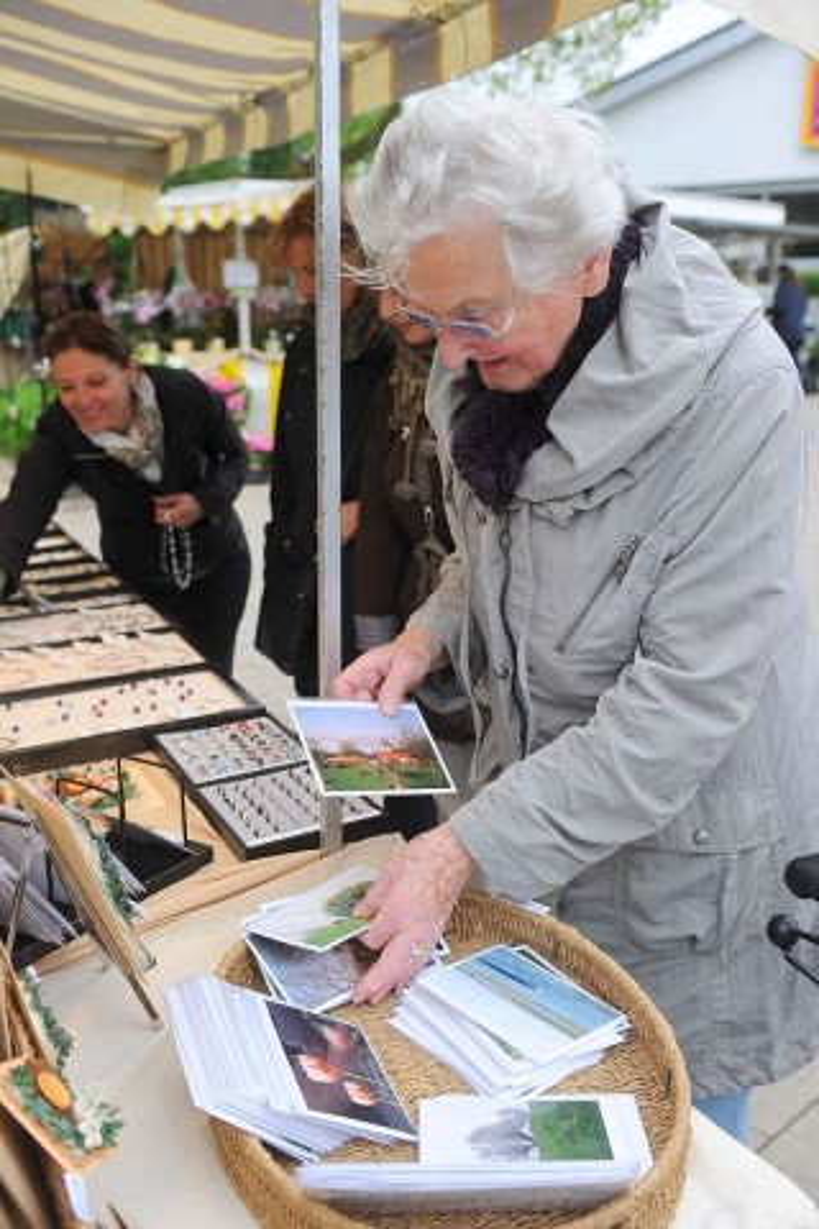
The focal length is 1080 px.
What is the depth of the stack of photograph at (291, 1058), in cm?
89.2
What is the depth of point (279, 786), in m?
1.764
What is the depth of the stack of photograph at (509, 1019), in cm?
101.5
